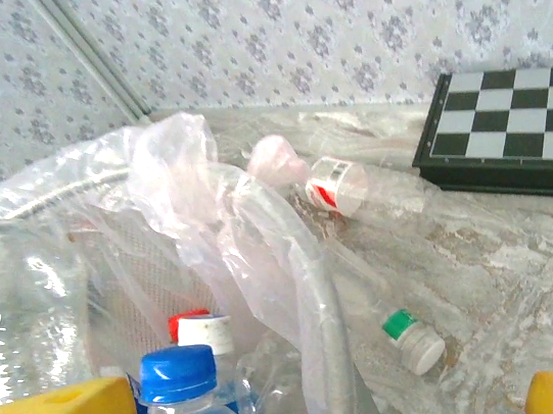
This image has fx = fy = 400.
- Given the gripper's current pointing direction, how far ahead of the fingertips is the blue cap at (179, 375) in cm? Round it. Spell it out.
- Five centimetres.
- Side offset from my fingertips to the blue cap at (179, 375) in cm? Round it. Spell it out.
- Six centimetres left.
